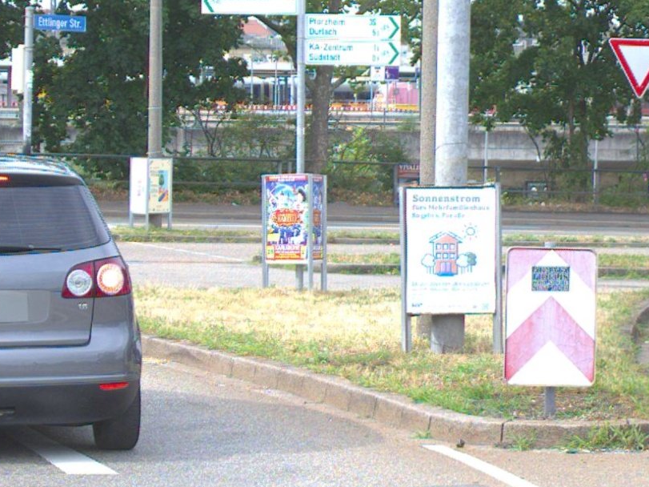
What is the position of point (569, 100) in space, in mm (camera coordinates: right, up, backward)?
(5451, 3157, -61066)

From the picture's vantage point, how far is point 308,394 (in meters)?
18.0

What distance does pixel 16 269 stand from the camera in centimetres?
1371

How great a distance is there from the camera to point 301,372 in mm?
18231

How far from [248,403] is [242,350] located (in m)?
2.22

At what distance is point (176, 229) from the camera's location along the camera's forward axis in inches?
1720

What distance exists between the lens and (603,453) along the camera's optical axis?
48.2ft

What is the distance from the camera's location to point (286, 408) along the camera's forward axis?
1719cm

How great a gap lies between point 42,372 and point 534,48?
4583 cm

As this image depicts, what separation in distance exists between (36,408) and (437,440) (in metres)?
2.65

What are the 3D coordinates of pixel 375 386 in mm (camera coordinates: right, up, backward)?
(323, -888, -17191)

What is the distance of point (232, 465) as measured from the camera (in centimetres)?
1413

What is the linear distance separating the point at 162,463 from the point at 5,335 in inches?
46.4

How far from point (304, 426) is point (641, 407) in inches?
79.6

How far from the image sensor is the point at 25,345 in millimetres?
13698

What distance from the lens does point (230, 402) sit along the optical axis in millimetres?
17561

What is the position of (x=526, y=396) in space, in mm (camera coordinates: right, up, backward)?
(1139, -861, -15502)
